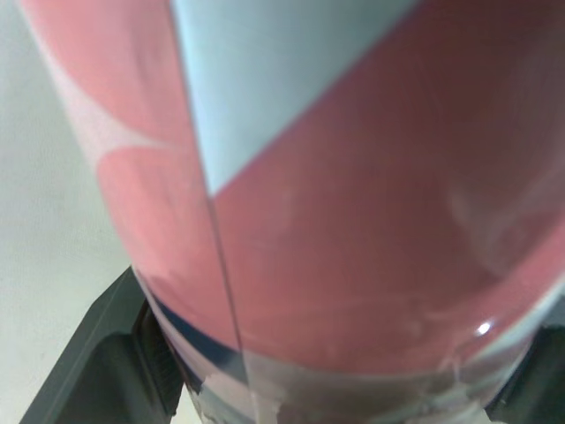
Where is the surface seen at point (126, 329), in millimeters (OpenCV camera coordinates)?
(-28, 21, 61)

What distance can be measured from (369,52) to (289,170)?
0.016m

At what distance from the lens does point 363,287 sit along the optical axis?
44mm

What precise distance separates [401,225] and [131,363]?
2.10 inches

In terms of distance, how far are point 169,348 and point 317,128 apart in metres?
0.052

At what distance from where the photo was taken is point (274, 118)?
0.041 metres

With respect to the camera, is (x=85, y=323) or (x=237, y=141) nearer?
(x=237, y=141)

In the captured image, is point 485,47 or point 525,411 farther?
point 525,411

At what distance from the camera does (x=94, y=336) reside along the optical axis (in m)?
0.061

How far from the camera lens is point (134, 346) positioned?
0.062 metres

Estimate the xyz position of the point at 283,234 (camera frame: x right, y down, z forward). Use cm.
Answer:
(0.0, 0.3, 4.3)

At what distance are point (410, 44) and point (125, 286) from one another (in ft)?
0.211

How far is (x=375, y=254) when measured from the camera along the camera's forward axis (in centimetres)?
4.4

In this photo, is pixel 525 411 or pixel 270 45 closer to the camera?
pixel 270 45

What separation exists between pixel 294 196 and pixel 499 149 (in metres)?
0.025

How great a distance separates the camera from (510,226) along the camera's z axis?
1.80 inches

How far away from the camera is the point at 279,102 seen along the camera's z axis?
0.040 meters

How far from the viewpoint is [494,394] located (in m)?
0.061

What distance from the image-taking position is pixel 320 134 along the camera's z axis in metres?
0.041

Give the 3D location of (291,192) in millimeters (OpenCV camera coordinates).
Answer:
(1, -2, 43)
